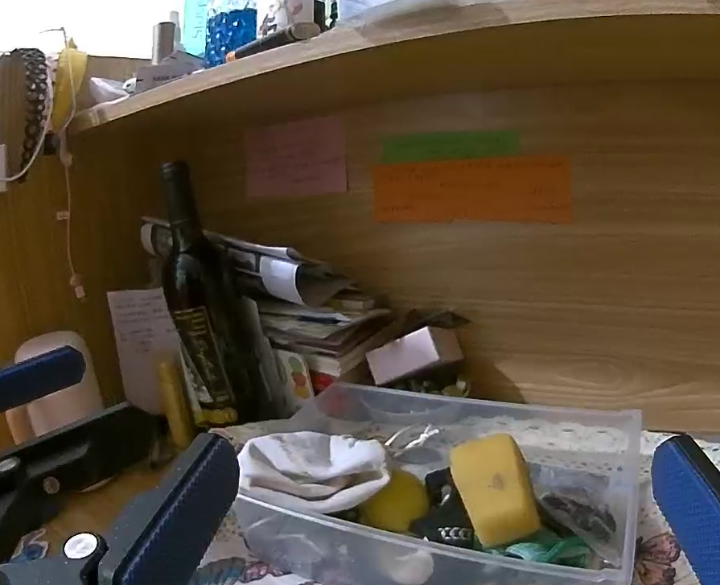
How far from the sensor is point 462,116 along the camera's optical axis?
0.45 meters

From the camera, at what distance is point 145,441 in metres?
0.14

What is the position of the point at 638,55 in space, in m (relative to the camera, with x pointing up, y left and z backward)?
(0.160, -0.176, -0.263)

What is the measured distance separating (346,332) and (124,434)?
0.34 meters

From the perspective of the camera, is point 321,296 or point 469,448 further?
point 321,296

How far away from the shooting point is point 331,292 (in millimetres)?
523

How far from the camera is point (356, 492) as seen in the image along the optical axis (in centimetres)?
29.1

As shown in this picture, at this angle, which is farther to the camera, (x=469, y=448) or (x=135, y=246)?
(x=135, y=246)

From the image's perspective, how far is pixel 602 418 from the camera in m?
0.32

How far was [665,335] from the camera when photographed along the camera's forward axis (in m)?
0.40

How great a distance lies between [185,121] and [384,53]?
295mm

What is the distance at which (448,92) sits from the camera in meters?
0.44

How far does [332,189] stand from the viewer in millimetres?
549

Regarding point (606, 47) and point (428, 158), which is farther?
point (428, 158)

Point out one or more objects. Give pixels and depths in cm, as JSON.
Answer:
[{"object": "yellow sponge", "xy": [493, 487], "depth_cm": 23.8}, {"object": "dark wine bottle", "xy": [203, 310], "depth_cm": 42.7}, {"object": "white sock", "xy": [312, 467], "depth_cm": 29.8}, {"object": "yellow ball", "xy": [394, 500], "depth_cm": 31.1}]

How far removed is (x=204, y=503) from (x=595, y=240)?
0.42 m

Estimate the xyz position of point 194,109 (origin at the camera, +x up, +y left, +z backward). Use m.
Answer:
(0.164, 0.155, -0.413)

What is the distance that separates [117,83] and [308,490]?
0.44m
